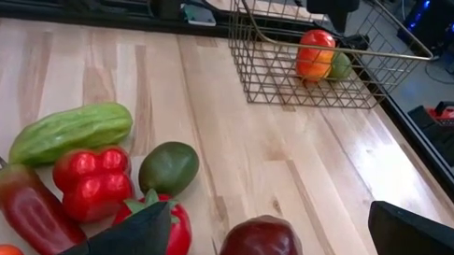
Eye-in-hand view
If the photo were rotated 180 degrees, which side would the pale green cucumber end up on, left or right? Right.
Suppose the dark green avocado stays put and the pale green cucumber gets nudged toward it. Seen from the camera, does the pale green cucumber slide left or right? Right.
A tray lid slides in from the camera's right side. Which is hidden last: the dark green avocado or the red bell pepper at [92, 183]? The red bell pepper.
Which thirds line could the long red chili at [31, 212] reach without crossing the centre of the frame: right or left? Left.
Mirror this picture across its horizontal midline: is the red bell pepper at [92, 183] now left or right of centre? Left.
